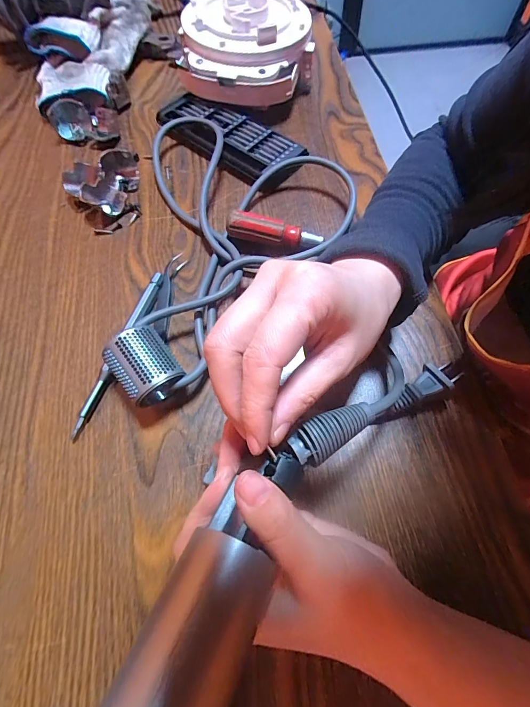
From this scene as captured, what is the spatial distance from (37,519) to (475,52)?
225.0 cm

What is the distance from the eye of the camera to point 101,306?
299mm

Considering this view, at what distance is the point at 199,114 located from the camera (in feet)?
1.22

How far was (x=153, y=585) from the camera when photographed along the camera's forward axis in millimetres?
214

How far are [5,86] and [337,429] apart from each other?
54.1cm

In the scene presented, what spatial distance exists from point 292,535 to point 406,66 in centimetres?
201.5

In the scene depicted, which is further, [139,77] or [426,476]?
[139,77]

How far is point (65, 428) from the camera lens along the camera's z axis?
0.845 feet

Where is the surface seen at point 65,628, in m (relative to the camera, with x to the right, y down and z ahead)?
(-0.111, 0.155, 0.210)

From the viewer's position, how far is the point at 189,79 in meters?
0.37

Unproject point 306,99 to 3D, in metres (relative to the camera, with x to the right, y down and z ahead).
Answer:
(0.052, -0.304, 0.406)

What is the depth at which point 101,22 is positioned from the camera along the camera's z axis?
0.41 meters

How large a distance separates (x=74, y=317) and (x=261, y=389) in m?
0.22

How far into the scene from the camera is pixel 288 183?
0.35 meters

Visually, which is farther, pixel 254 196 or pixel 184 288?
pixel 254 196

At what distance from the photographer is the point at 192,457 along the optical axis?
0.24m

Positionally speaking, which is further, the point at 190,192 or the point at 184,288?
the point at 190,192

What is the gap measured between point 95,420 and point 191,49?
38.4 centimetres

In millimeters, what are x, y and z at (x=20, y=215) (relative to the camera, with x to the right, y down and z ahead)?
(-226, -129, 344)

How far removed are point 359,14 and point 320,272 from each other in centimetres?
218.3

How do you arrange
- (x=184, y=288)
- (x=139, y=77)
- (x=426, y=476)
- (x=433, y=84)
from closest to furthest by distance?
(x=426, y=476), (x=184, y=288), (x=139, y=77), (x=433, y=84)

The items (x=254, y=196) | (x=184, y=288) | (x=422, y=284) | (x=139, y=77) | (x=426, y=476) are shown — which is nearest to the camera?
(x=422, y=284)

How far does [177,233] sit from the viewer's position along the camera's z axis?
1.075 ft
